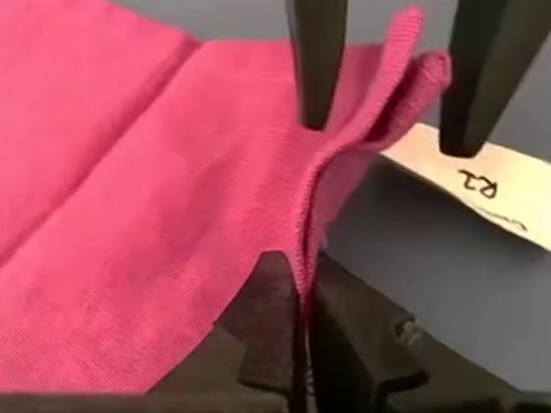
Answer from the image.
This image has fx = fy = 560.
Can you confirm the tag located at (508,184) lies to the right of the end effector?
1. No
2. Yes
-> 2.
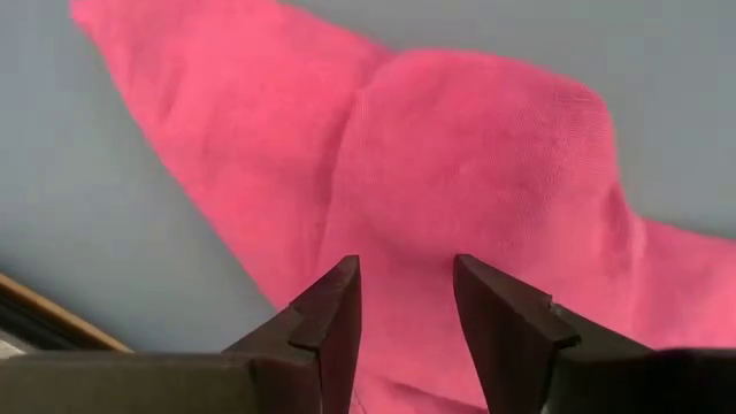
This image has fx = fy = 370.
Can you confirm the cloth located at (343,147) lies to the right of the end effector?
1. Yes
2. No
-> 2.
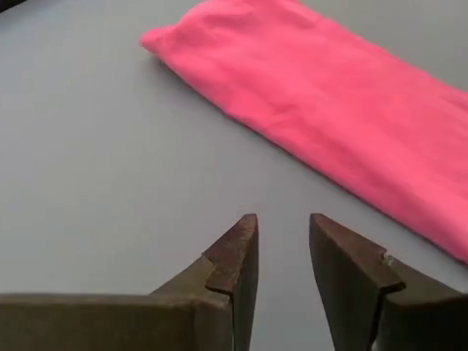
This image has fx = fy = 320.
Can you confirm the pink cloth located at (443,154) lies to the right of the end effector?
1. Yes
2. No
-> 1.
